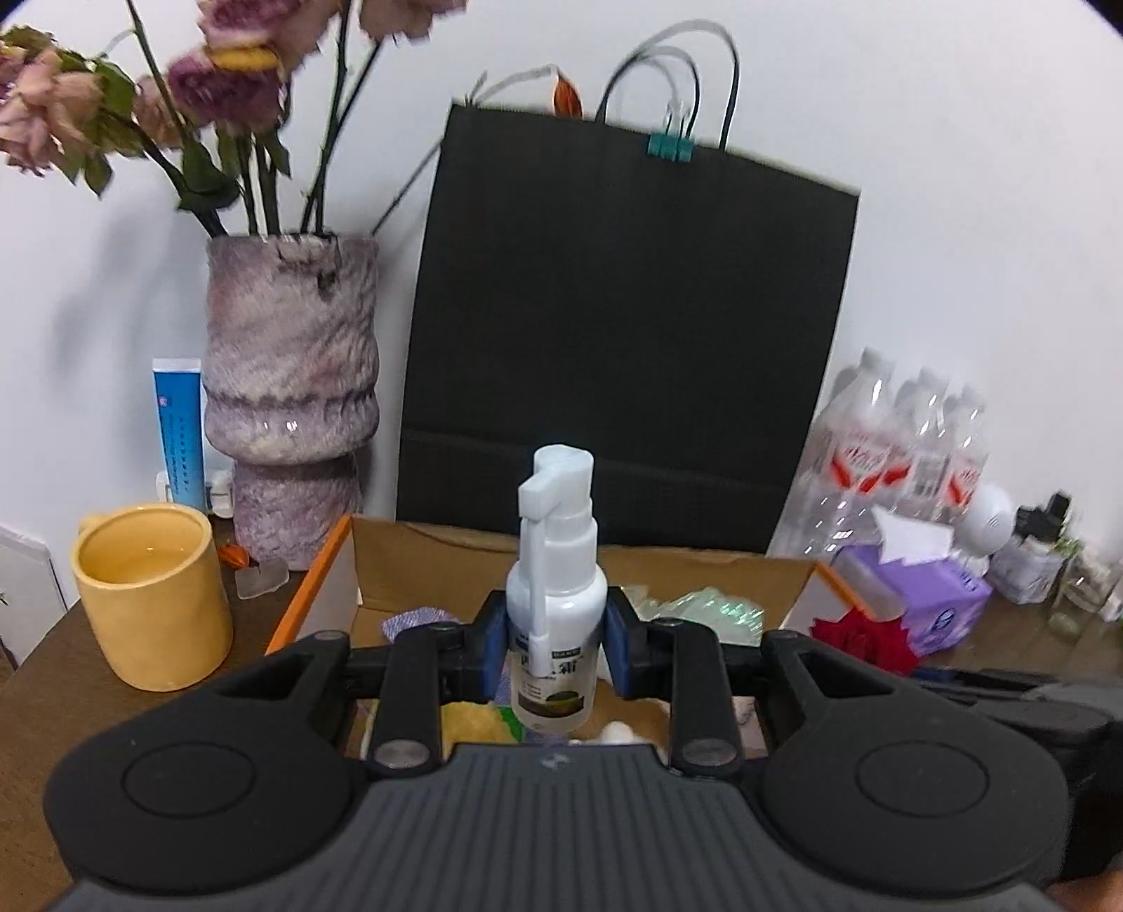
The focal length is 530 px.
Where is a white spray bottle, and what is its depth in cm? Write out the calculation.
Position in the image: (555, 581)
Edges: (506, 583), (606, 595)
Apparent span = √((606 − 506)² + (595 − 583)²) = 101 px
Actual span ≈ 2.5 cm
Depth = focal length × actual span / apparent span = 530 × 2.5 / 101 = 13.1 cm
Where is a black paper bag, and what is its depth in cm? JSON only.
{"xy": [618, 302], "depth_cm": 28.3}
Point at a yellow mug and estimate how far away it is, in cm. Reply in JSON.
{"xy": [146, 565], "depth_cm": 25.8}
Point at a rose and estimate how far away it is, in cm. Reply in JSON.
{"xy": [236, 99], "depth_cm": 16.3}
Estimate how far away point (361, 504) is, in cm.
43.6
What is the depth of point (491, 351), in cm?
29.1
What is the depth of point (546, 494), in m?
0.112
